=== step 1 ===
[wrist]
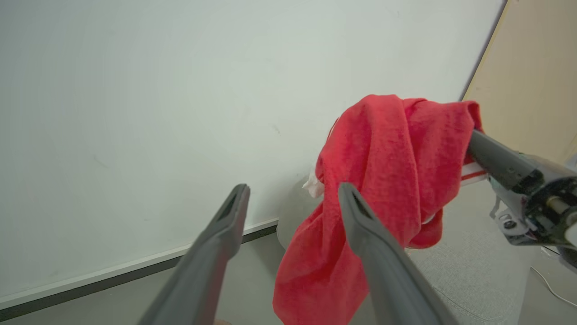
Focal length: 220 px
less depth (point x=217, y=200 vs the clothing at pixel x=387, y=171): The clothing at pixel x=387, y=171.
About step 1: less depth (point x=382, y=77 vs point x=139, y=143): Point x=139, y=143.
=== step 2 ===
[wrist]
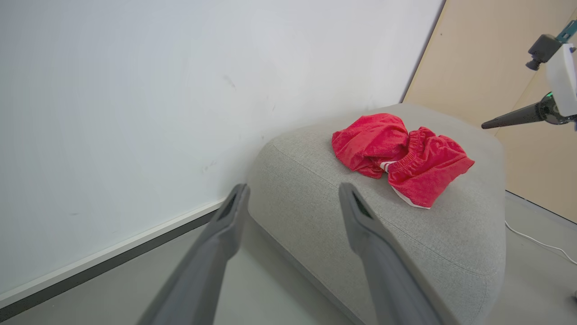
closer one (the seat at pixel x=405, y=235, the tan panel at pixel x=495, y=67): The seat.
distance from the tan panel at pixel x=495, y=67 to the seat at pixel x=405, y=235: 122 cm.
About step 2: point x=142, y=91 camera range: 39 cm.
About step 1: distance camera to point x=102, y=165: 43 cm.
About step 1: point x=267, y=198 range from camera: 77 cm.
